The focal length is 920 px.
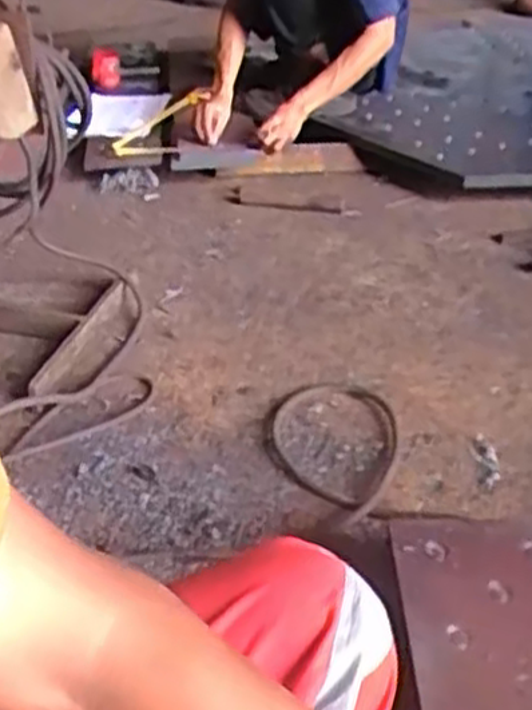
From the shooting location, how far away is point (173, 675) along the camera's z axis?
31.5 centimetres

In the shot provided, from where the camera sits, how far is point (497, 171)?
195.5 centimetres

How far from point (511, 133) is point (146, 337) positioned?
104.1 cm

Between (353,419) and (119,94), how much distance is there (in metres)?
1.400

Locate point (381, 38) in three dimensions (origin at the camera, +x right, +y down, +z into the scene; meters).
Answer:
(0.248, -0.681, 1.994)

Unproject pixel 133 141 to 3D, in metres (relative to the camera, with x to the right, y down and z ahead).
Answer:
(-0.311, -0.500, 2.132)

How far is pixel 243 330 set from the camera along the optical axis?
156.7cm

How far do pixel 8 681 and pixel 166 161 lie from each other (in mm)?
1865

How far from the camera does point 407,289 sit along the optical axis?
1676 millimetres

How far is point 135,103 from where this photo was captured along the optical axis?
228.9 cm

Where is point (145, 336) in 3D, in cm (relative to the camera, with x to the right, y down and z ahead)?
(-20.4, -3.2, 154.4)

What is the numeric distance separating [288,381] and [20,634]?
1.143m

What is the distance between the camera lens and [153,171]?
2067 millimetres

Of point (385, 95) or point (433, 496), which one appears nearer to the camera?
point (433, 496)

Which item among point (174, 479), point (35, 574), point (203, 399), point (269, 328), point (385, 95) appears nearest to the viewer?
point (35, 574)

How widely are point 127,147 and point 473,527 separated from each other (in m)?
1.383

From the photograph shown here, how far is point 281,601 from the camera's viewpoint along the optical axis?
1.632 feet

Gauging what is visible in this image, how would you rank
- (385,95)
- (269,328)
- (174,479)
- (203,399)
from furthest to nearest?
(385,95), (269,328), (203,399), (174,479)

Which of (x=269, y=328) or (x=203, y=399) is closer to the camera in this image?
(x=203, y=399)

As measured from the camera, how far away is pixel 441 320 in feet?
5.209

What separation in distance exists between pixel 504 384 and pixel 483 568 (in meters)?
0.539

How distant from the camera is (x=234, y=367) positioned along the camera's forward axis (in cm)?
147.9

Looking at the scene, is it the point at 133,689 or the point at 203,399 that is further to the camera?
the point at 203,399
